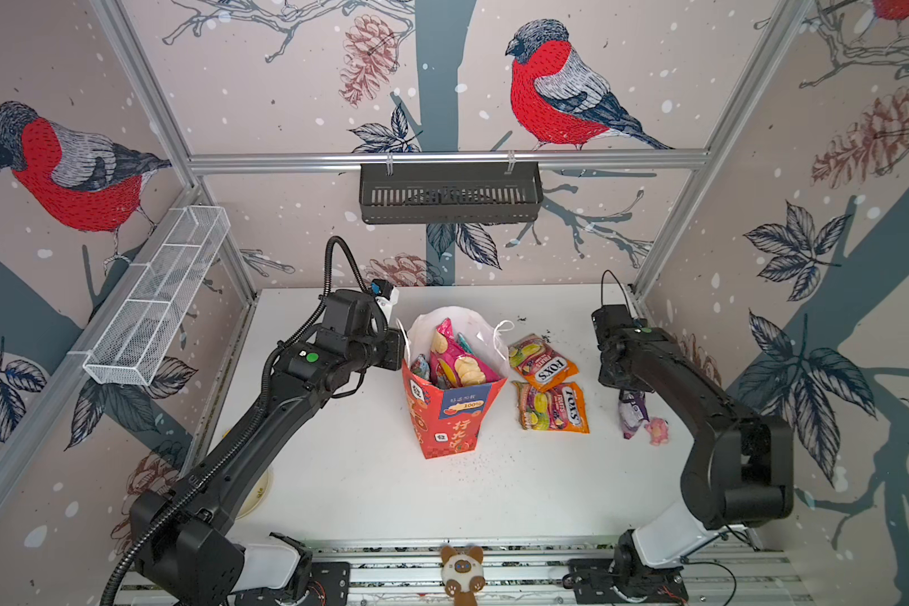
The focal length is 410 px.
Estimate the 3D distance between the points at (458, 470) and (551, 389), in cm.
29.7
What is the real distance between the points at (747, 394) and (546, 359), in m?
0.409
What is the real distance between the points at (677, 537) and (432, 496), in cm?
45.1
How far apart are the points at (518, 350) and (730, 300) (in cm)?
46.6
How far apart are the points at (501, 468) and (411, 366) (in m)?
0.300
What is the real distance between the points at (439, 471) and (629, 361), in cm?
46.0
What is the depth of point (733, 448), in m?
0.456
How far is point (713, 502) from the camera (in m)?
0.458
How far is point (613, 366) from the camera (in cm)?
72.2
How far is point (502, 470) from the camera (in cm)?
89.0
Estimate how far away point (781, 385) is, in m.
0.761
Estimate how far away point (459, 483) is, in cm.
87.1
